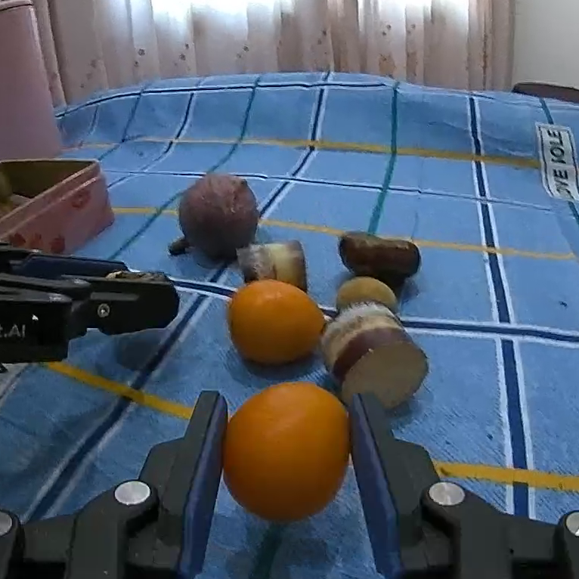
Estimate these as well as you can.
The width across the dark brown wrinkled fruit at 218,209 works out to 1.8 in.
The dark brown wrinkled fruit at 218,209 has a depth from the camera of 9.8 in.
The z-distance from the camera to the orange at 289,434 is 4.2 in.
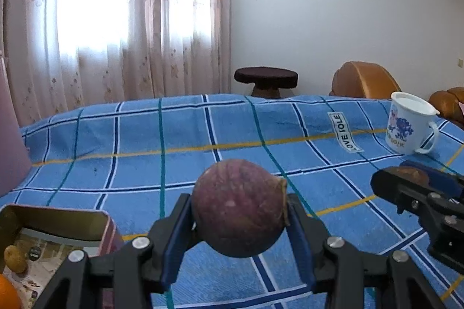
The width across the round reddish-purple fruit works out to 1.7 in.
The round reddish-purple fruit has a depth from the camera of 3.6 in.
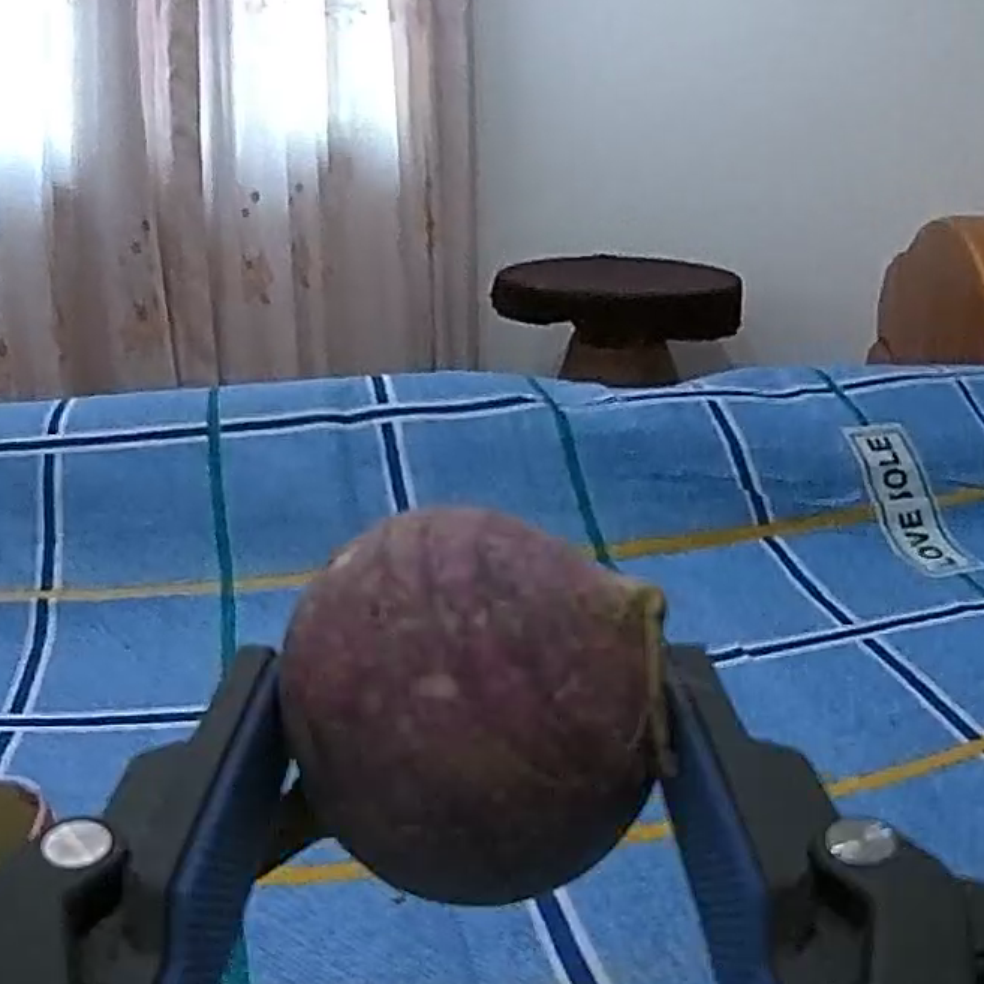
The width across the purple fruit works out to 1.8 in.
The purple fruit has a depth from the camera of 3.6 in.
